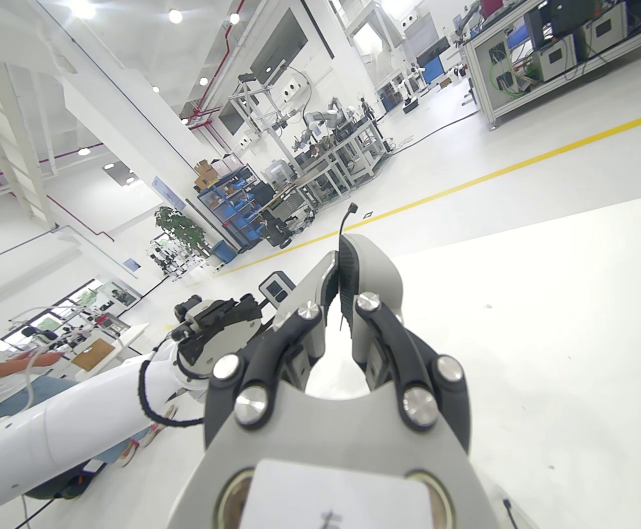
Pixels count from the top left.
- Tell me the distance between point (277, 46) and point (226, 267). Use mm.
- I'd say 5477 mm.
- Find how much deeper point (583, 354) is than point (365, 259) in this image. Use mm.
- By about 136 mm.
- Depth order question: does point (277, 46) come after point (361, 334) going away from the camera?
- yes
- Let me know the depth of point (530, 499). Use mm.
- I'd say 189 mm.
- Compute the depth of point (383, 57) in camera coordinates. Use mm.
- Around 5419 mm.
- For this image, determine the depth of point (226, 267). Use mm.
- Estimated at 4684 mm.
